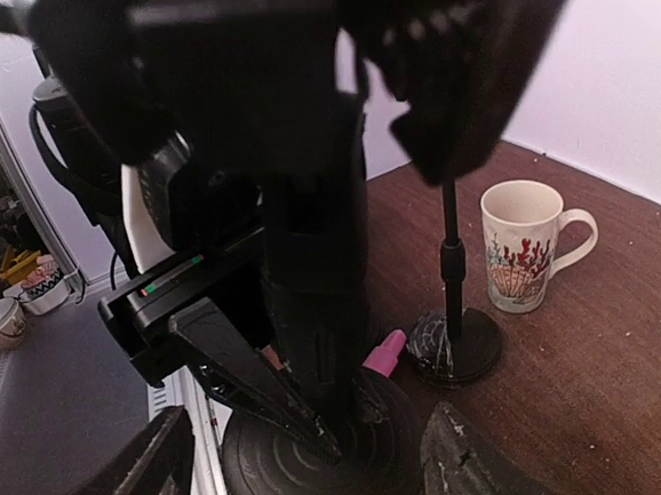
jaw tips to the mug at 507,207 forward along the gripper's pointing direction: 32.0 centimeters
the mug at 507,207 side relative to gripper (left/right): right
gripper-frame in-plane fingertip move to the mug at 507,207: right 23.9 centimeters, down 6.5 centimeters
